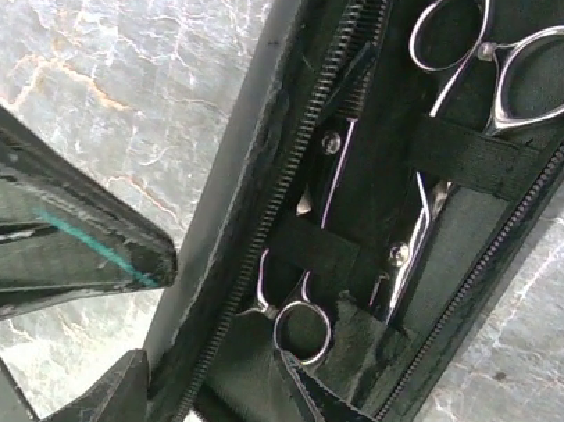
Q: To put the black case at <332, 57> where the black strap at <489, 165> is, should it go right or left in the photo?
A: Right
Q: Toward the black strap at <489, 165>, does the black case at <332, 57> need to move up or down in the image?
A: Down
Q: Based on the image, is the black strap at <489, 165> less than 3.1cm across? Return a boolean.
A: True
